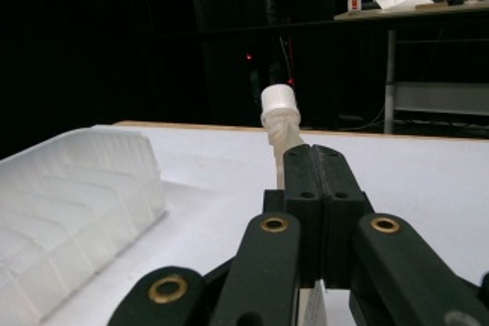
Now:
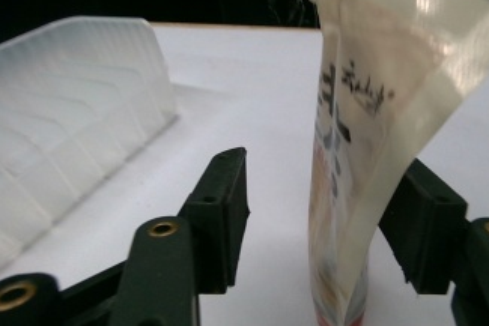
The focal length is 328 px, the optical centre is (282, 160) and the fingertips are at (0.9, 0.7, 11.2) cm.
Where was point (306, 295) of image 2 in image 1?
out of view
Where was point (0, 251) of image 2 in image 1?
out of view
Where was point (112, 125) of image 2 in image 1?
[107, 224]
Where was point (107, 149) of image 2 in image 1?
[100, 246]
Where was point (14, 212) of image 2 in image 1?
[8, 311]
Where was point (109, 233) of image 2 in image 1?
out of view
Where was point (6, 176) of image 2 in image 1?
[8, 277]
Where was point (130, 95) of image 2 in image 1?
[125, 197]
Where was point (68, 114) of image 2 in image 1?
[69, 216]
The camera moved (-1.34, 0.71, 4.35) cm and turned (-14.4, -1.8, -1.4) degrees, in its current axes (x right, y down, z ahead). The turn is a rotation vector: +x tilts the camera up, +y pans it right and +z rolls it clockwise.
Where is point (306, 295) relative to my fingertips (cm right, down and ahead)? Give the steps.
In image 1: out of view, so can't triangulate
Depth ≈ 18.2 cm
Right of the camera = (x - centre x) · depth / focal length = (306 - 282) · 18.2 / 328 = 1.3 cm
Down from the camera = (y - centre y) · depth / focal length = (295 - 160) · 18.2 / 328 = 7.5 cm
Offset = (right, down, depth) - fingertips = (1.3, 7.5, 18.2) - (0.9, 0.7, 11.2) = (0.4, 6.8, 7.0) cm
Would the fingertips close on that exact spot? no
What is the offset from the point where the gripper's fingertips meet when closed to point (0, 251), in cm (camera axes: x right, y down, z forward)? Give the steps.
In image 1: out of view, so can't triangulate
Depth ≈ 21.6 cm
Right of the camera ≈ -18.7 cm
Down from the camera ≈ 6.1 cm
Offset = (right, down, depth) - fingertips = (-18.7, 6.1, 21.6) - (0.9, 0.7, 11.2) = (-19.6, 5.4, 10.4) cm
Would the fingertips close on that exact spot? no
